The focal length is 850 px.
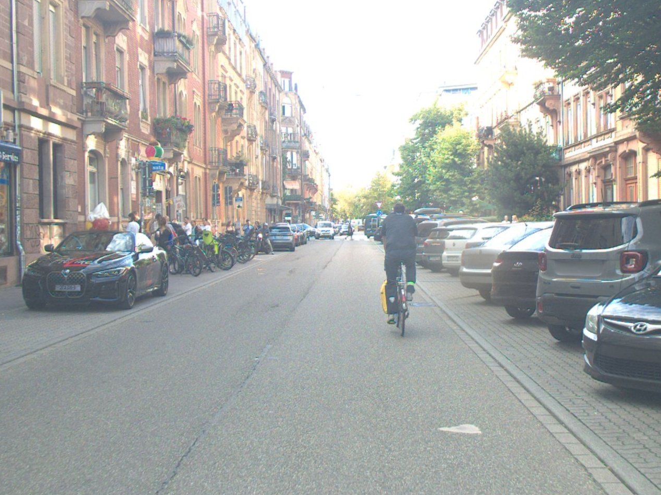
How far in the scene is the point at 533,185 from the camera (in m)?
46.1

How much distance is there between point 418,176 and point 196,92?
1348 inches

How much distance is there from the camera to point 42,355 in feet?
33.6

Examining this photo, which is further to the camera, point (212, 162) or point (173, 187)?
point (212, 162)

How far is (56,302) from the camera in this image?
14654 millimetres

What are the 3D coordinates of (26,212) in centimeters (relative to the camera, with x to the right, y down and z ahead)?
(-730, -81, 2074)

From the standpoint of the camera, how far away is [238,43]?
59752 millimetres

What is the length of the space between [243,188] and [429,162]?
78.2ft

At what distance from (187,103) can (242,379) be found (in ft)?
113

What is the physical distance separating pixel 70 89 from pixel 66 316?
1137cm

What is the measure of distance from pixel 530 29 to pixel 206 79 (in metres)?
32.2

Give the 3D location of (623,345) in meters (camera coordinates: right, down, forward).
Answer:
(2.44, 0.78, 6.95)

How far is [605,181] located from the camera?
40.4 m

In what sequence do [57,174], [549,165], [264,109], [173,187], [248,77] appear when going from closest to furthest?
1. [57,174]
2. [173,187]
3. [549,165]
4. [248,77]
5. [264,109]

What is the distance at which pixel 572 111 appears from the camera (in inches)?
1775

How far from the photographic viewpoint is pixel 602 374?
711cm

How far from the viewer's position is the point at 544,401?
739 centimetres

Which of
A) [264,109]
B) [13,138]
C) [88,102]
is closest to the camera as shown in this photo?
[13,138]

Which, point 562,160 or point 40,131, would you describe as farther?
point 562,160

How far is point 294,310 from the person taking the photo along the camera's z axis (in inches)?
612

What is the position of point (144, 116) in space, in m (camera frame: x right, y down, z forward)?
(-7.18, -4.82, 32.93)

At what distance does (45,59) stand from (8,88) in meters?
2.64

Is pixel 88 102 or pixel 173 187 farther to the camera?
pixel 173 187
